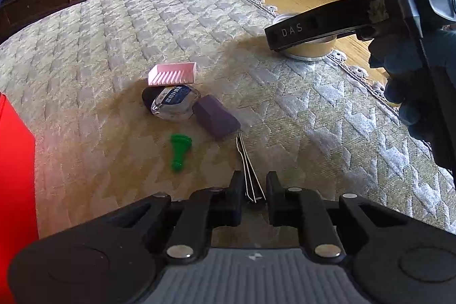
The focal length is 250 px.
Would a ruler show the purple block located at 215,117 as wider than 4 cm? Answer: no
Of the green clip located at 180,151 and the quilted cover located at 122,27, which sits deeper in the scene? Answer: the quilted cover
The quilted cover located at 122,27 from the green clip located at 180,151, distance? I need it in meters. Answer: 0.248 m
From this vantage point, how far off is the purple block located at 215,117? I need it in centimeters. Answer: 19.1 cm
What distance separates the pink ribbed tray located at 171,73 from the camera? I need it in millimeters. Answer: 223 mm
